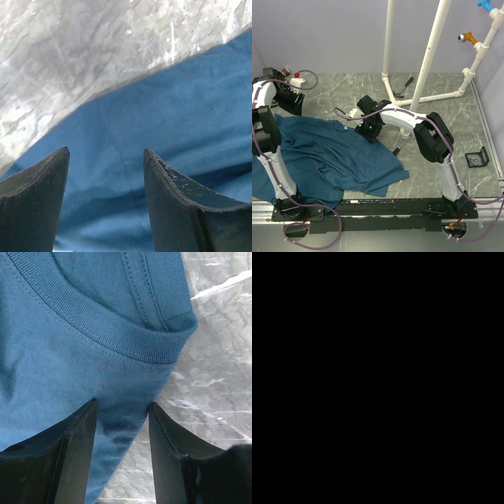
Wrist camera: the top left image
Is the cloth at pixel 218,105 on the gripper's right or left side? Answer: The cloth at pixel 218,105? right.
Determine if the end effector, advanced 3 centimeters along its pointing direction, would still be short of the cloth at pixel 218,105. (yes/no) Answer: yes
